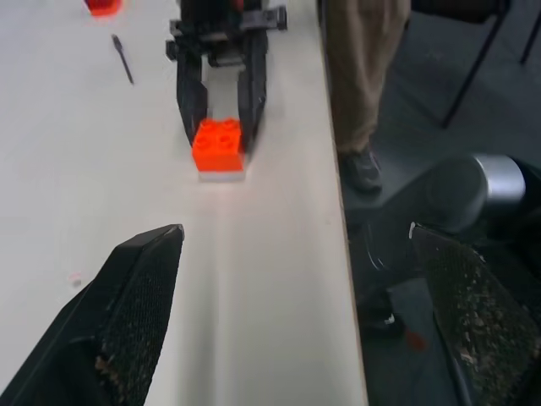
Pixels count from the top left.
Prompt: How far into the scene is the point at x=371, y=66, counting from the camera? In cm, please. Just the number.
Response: 81.6

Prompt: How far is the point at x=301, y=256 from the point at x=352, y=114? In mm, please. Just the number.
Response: 786

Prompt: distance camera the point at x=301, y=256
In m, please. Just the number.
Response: 0.190

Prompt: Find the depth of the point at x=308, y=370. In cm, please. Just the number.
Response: 15.8

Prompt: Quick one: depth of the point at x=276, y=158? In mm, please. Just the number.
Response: 232

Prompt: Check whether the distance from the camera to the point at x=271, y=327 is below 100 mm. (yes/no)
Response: no

